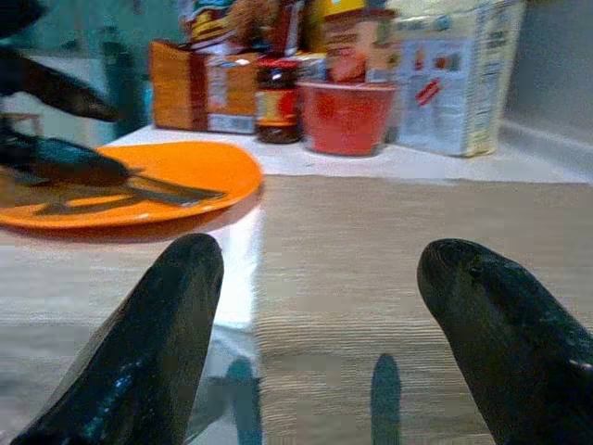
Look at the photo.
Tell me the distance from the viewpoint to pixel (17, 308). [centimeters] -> Roughly 17.1 cm from the viewpoint.
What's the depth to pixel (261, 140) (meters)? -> That's 0.526 m.
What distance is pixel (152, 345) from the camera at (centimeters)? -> I'd say 5.8 cm.
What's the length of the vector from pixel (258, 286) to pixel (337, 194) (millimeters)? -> 162 mm or so.
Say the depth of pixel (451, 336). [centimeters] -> Pixel (451, 336) sits about 9.0 cm away.
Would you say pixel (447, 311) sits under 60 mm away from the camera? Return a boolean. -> false
